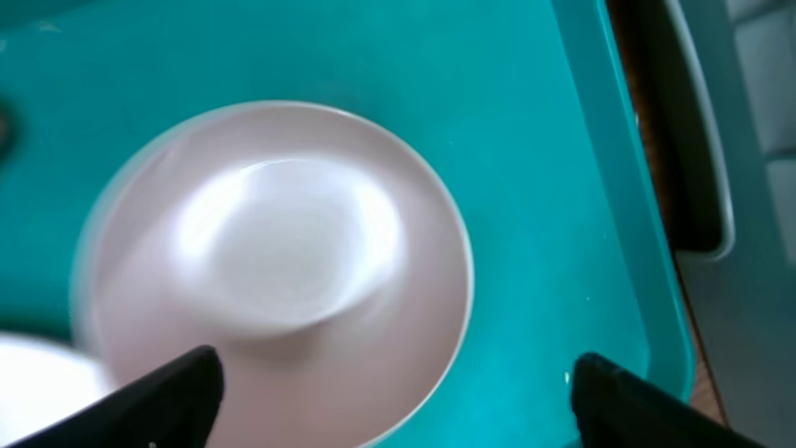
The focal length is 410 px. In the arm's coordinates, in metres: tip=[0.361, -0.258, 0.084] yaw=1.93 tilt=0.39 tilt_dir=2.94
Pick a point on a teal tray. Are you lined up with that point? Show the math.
Teal tray: at (488, 79)
Going straight down, the gripper lands at: (356, 278)
Offset right in the picture ≈ 0.059 m
Offset up in the picture ≈ 0.088 m
Picture right, in the arm's axes = (cos(yaw), sin(yaw)) = (cos(1.93), sin(1.93)) = (-0.352, 0.936)
Picture up, in the arm's axes = (-sin(yaw), cos(yaw)) = (-0.936, -0.352)
Move = offset right × picture right + offset up × picture up = 0.059 × (-0.352, 0.936) + 0.088 × (-0.936, -0.352) = (-0.103, 0.024) m
New position = tip + move = (0.361, -0.258) + (-0.103, 0.024) = (0.258, -0.234) m
Distance to move = √((-0.103)² + 0.024²) = 0.106 m
Lined up (within 0.02 m)? 0.106 ≥ 0.02, so no
